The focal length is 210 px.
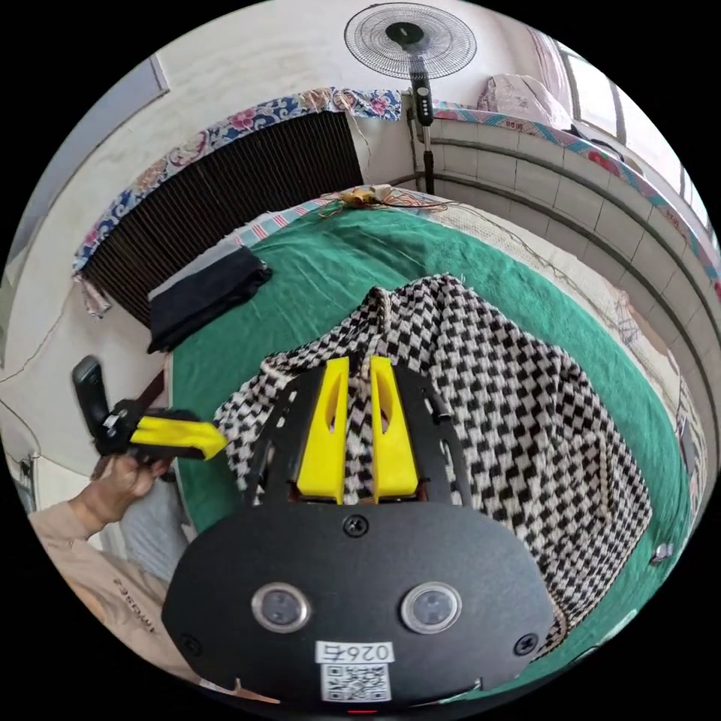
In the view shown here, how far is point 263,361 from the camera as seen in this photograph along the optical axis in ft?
0.990

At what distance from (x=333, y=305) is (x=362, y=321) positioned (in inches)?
3.73

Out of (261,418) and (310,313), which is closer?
(261,418)

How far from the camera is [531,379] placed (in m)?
0.217

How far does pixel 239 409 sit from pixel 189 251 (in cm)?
83.5

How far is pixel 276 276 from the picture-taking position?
49.6 cm

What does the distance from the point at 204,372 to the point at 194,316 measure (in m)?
0.190

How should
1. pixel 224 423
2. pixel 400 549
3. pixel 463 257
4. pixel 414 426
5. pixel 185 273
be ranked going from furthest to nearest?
pixel 185 273, pixel 463 257, pixel 224 423, pixel 414 426, pixel 400 549

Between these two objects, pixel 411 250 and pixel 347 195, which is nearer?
pixel 411 250

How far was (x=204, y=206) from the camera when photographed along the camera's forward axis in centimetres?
54.4

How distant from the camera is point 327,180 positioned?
0.755m

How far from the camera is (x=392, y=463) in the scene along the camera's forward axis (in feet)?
0.223

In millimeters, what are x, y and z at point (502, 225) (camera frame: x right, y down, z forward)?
(394, -395, 436)

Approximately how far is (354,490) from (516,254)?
1.836 ft

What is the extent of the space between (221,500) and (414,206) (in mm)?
846

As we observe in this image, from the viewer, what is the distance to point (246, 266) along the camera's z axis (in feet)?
1.588

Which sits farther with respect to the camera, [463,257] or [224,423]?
[463,257]

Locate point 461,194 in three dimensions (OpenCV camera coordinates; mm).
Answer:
(580, -1010, 911)

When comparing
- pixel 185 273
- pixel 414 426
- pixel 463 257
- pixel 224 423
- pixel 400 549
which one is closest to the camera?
pixel 400 549

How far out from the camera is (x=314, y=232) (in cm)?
58.9

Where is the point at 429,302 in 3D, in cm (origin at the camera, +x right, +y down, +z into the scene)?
(10.1, -9.7, 30.1)

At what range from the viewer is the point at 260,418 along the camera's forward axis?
27.4 cm

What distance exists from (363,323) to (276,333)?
0.181 metres
